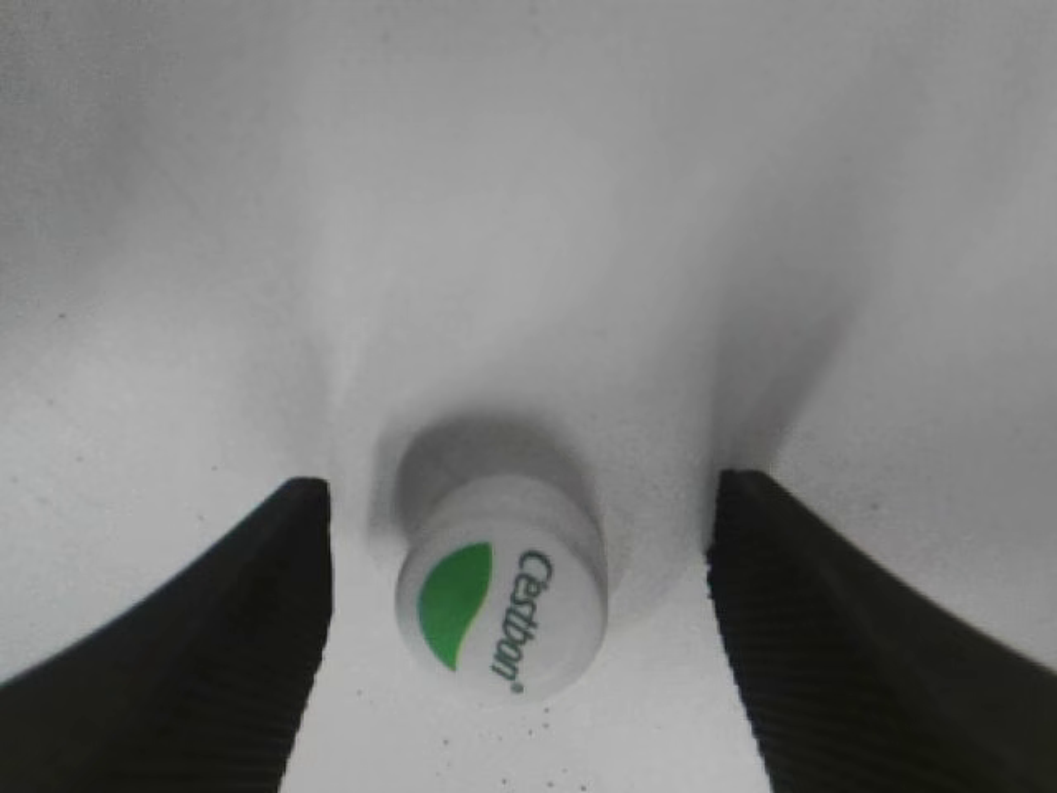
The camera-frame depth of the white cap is 4 inches.
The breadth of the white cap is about 1 inch.
